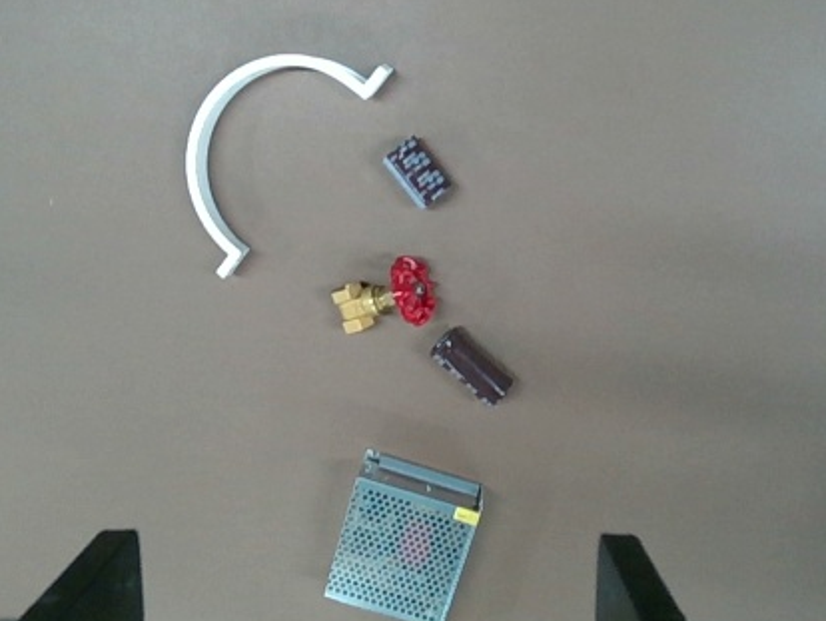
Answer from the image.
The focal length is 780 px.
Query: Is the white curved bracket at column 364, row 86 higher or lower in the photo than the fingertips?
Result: higher
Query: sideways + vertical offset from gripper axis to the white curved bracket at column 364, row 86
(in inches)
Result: 1.1 to the left / 6.6 up
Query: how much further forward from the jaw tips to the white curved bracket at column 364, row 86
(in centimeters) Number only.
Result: 40.0
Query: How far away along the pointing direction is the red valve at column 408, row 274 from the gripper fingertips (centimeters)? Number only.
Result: 39.7
